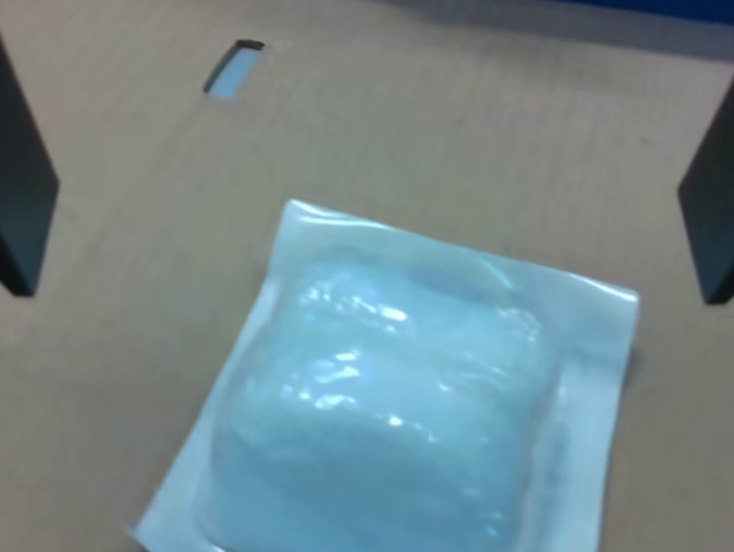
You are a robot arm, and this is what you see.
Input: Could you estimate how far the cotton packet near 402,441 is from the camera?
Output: about 13.2 cm
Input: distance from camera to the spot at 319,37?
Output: about 26.0 cm
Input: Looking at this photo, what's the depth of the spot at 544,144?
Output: about 23.0 cm
